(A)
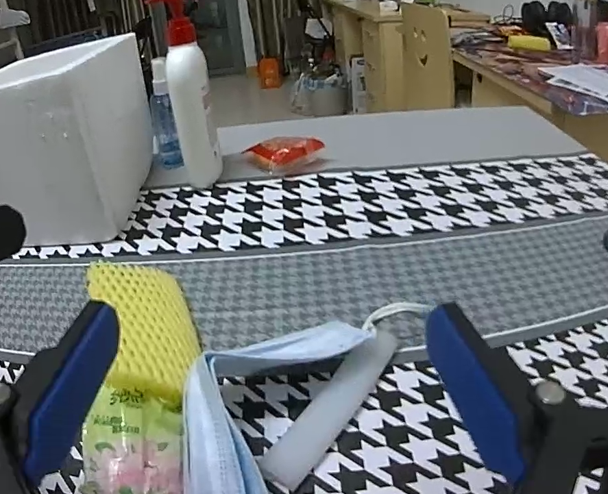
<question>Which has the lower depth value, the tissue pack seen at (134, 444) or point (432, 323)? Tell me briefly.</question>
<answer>Point (432, 323), by the look of it.</answer>
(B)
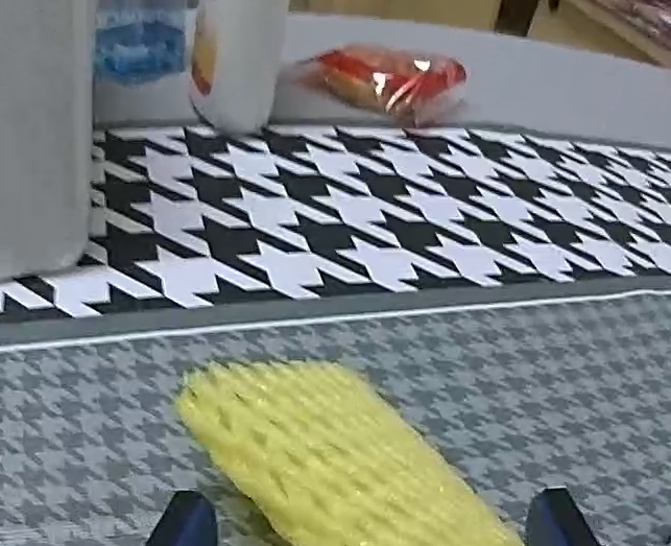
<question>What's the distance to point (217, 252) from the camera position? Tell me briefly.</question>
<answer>Somewhere near 22.6 centimetres.</answer>
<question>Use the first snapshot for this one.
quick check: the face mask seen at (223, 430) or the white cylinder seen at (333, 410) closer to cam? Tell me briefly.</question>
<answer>Should be the face mask.</answer>
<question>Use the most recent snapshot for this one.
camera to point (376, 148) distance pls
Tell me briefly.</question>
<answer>It's roughly 30.0 centimetres from the lens.</answer>
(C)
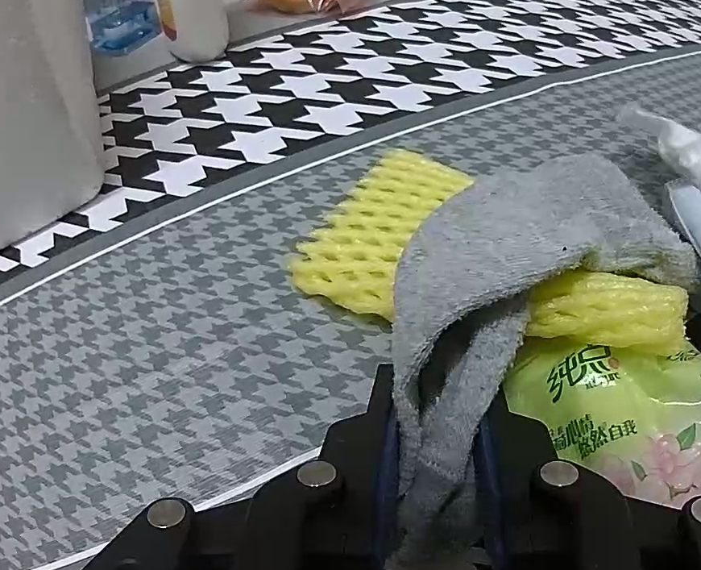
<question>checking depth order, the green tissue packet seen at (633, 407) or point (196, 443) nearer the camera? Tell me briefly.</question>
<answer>Closer: the green tissue packet seen at (633, 407)</answer>
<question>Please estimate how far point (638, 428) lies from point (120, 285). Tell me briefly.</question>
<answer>Just about 16.6 centimetres.</answer>
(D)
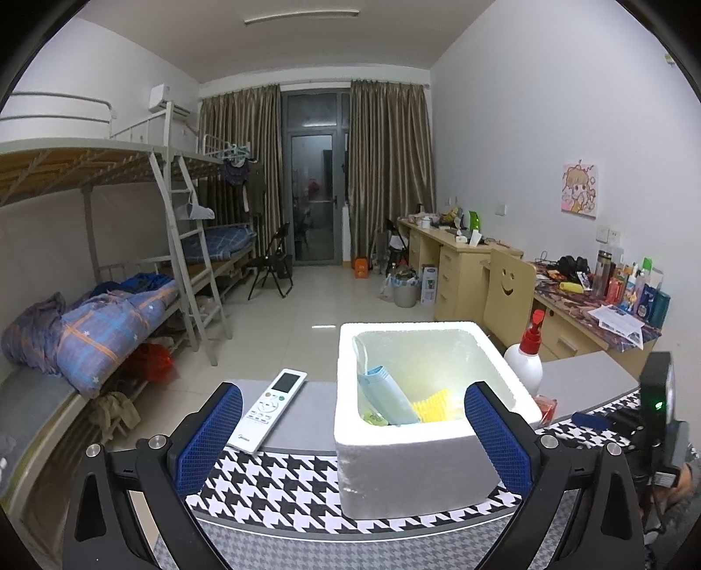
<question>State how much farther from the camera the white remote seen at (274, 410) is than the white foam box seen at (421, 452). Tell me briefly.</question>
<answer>Close to 20.5 centimetres.</answer>
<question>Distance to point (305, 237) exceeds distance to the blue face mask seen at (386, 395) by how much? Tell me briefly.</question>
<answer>Looks like 354.9 centimetres.</answer>
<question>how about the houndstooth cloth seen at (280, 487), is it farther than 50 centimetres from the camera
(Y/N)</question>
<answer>N</answer>
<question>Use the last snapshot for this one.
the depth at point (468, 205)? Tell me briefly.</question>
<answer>About 256.6 centimetres from the camera.</answer>
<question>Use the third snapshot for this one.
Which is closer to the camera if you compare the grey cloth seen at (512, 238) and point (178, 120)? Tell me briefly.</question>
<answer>The grey cloth seen at (512, 238) is nearer.</answer>
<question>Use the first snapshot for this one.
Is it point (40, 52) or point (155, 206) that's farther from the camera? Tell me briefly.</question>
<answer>Point (40, 52) is the more distant one.</answer>
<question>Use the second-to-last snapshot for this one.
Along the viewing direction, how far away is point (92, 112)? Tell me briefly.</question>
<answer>Around 21.0 centimetres.</answer>
